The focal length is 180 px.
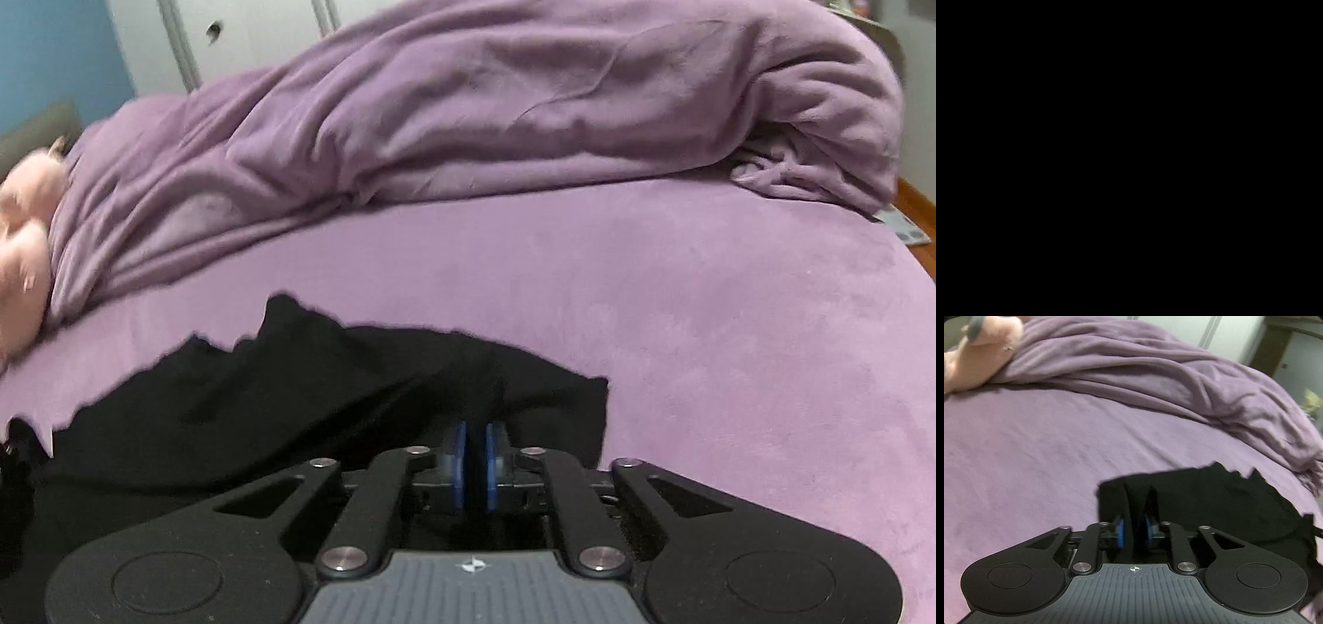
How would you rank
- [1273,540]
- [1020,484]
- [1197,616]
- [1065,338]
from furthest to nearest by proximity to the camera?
[1065,338], [1273,540], [1020,484], [1197,616]

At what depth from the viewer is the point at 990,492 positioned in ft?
0.506

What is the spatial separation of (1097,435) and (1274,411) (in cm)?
53.0

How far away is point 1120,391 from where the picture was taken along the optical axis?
1.209ft

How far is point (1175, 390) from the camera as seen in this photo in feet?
1.256

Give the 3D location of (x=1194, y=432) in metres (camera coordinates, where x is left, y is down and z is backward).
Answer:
(-0.137, -0.093, -0.383)

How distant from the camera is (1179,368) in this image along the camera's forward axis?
0.355 m

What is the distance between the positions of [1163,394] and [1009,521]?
0.388 meters

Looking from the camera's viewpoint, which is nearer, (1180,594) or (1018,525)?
(1180,594)

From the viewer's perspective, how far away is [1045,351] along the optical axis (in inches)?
12.34

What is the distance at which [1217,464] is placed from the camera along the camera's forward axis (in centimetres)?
29.0

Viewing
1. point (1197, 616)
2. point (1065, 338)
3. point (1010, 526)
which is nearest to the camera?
point (1197, 616)

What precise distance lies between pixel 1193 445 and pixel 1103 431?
18.2 centimetres

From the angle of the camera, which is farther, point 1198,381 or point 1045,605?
point 1198,381

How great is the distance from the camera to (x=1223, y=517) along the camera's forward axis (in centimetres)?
21.0

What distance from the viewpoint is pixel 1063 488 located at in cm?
19.4

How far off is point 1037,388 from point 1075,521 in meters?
0.354

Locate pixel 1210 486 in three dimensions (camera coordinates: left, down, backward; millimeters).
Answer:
(-115, 21, -245)

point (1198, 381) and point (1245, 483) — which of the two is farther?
point (1198, 381)

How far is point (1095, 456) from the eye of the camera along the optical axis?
0.247 m

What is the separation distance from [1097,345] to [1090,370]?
7.4cm

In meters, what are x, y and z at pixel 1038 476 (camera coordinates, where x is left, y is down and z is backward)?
(0.117, 0.005, -0.193)

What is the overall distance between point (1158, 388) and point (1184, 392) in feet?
0.224
